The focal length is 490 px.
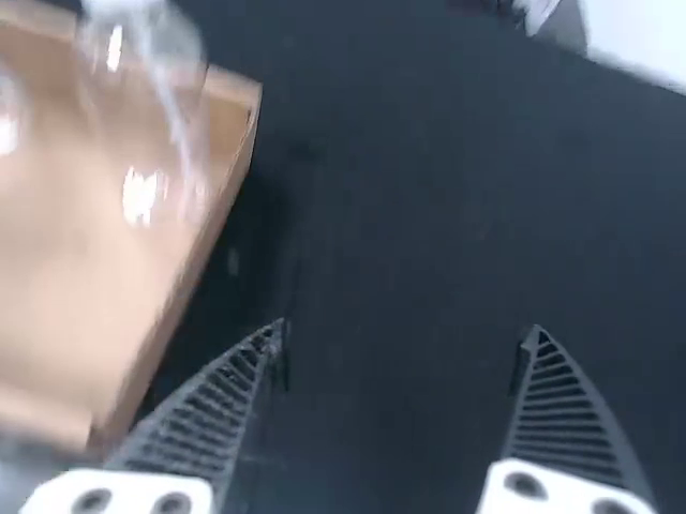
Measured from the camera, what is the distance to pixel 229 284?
217 mm

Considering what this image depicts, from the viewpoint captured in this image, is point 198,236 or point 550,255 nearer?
point 198,236

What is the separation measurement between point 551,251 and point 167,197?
0.201 meters

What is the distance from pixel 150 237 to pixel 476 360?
15.9cm

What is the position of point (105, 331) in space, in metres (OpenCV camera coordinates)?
(-0.092, 0.032, 0.194)

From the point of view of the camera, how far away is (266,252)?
228 millimetres

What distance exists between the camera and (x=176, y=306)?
0.190 meters

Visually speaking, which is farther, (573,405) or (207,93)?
(207,93)

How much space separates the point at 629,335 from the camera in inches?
10.06

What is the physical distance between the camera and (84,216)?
21.1 cm

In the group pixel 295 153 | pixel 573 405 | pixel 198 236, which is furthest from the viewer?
pixel 295 153

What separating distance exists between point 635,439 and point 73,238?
0.271 meters

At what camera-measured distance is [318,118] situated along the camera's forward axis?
0.269 m

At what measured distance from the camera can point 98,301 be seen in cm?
19.8

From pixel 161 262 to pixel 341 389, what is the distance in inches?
3.73

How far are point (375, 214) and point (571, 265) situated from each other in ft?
0.368

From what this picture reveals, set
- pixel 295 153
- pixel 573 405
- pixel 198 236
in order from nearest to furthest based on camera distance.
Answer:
pixel 573 405 → pixel 198 236 → pixel 295 153

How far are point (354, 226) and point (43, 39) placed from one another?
0.510 feet

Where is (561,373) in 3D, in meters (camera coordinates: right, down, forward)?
(0.045, 0.025, 0.098)

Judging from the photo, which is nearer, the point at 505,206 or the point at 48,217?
the point at 48,217

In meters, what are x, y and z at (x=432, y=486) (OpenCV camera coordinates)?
(0.040, 0.098, 0.202)

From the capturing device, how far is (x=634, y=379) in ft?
0.805

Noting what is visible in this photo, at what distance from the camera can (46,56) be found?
0.207 meters
